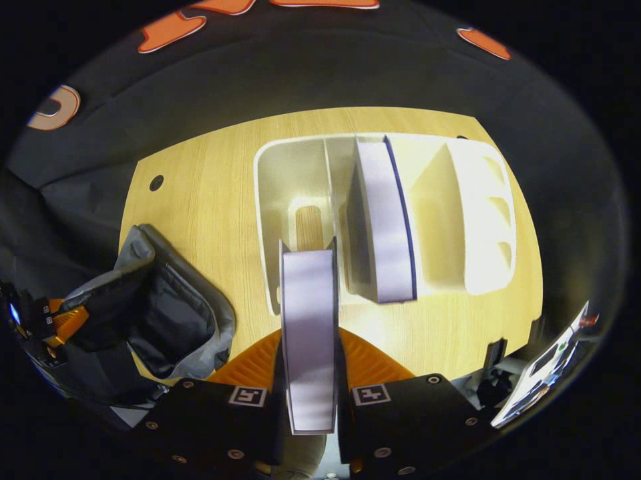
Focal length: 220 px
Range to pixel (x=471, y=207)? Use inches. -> The depth is 9 in.
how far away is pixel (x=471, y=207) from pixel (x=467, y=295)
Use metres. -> approx 0.22 m
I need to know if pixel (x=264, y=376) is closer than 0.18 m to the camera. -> yes
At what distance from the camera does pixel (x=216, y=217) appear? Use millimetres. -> I'd say 415 mm.
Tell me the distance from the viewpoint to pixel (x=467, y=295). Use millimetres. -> Approximately 328 mm.
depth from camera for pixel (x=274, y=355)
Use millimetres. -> Roughly 102 mm from the viewpoint.
